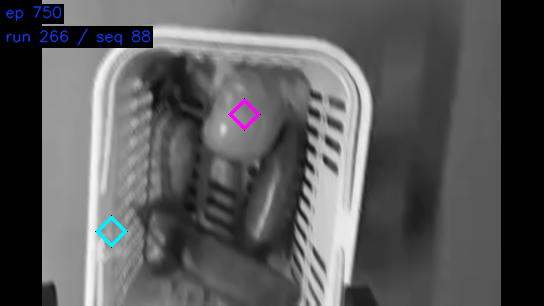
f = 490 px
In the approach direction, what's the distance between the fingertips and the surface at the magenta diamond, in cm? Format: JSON {"answer_cm": 26.8}
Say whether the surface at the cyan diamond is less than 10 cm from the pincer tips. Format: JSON {"answer": false}
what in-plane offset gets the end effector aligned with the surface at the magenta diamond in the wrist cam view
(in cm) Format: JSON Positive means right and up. {"right_cm": 2.0, "up_cm": 2.8}
